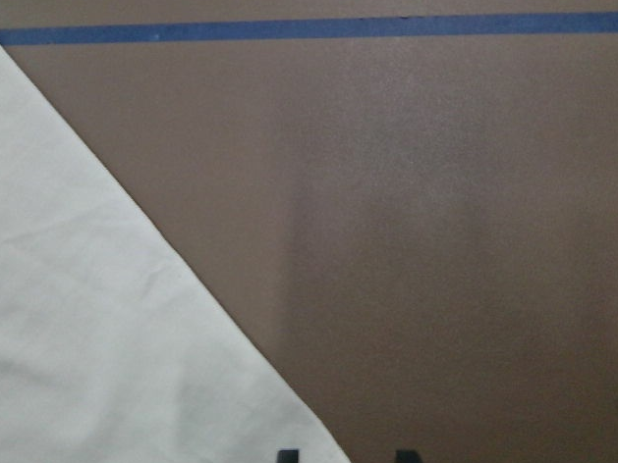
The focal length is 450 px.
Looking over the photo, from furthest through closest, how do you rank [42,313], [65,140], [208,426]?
[65,140]
[42,313]
[208,426]

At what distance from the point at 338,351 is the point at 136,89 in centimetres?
15.2

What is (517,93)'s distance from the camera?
187 mm

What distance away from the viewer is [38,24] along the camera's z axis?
0.766 feet

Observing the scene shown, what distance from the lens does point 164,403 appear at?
17.3cm

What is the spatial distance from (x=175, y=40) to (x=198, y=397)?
16.3 centimetres

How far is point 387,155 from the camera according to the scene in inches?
7.40

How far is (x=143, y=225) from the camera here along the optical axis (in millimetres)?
195

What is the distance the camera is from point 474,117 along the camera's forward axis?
0.613ft

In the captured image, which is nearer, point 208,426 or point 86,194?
point 208,426

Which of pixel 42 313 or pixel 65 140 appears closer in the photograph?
pixel 42 313

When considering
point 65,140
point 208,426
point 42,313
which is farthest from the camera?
point 65,140

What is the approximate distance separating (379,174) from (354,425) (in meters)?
0.10

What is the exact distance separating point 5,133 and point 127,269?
9.8 cm

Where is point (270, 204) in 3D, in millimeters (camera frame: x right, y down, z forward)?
(-16, -11, 190)

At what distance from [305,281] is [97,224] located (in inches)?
3.73

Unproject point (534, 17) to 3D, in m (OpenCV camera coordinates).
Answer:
(0.097, -0.092, 0.194)

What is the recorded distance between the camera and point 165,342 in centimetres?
17.9

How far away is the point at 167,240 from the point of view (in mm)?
193

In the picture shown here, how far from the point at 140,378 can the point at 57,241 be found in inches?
2.82

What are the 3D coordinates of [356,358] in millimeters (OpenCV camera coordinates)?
(18, 47, 169)

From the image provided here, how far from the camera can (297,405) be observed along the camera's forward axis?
6.55 inches

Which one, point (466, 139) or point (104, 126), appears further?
point (104, 126)
